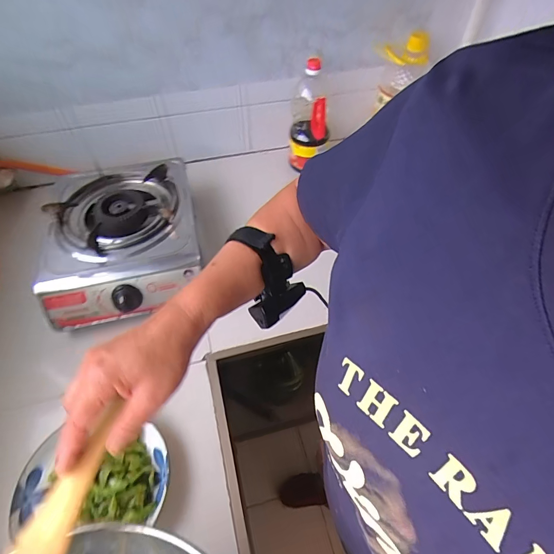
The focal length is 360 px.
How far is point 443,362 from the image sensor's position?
18.2 centimetres

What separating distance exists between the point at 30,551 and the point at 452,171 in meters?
0.393

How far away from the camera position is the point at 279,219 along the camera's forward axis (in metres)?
0.390

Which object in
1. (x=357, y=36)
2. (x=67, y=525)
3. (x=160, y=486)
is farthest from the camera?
(x=357, y=36)

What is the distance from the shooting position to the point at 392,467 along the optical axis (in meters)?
0.205

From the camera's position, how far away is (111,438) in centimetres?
29.6

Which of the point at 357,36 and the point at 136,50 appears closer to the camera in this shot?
the point at 136,50

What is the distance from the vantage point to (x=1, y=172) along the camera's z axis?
83.3 centimetres

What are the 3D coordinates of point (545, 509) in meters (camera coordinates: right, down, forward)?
(0.114, 0.099, 0.155)

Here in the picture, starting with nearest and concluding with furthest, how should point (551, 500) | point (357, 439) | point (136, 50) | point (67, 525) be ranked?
point (551, 500), point (357, 439), point (67, 525), point (136, 50)

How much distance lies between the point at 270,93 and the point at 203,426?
0.764m

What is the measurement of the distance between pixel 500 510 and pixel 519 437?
4.1 cm

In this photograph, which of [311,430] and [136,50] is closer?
[136,50]

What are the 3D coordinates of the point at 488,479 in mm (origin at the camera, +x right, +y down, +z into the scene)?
(100, 96, 171)

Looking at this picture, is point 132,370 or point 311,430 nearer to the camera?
point 132,370

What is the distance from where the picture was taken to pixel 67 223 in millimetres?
732

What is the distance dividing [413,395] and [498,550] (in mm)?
75

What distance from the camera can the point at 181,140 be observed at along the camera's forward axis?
91.7 centimetres

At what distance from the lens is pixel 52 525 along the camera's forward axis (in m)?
0.282

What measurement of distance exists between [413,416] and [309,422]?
3.473 feet

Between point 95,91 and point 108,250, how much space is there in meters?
0.424

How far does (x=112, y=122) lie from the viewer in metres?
0.835

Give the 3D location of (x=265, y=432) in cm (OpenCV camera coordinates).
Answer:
(-3.5, 49.8, 115.6)
